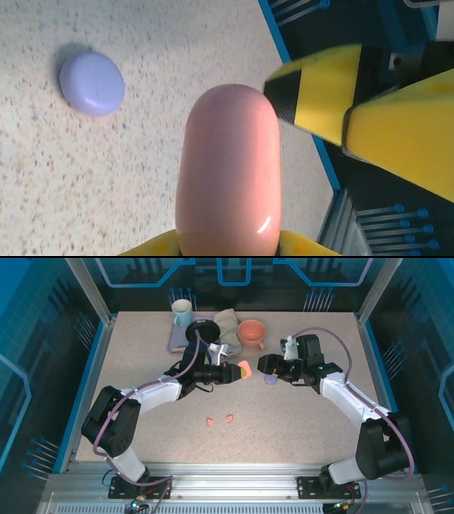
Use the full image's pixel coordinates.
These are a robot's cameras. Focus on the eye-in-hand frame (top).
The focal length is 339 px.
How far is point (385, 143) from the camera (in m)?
0.102
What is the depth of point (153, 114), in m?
0.309
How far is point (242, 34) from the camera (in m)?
0.502
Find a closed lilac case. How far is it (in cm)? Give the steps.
Location: (90, 81)
Endpoints: (76, 53), (107, 114)
Size in pixels = √((107 - 76)² + (114 - 53)²) = 68 px
Actual size ≈ 4.8 cm
Distance from the camera = focal length · actual size / size in pixels = 339 · 4.8 / 68 = 23.9 cm
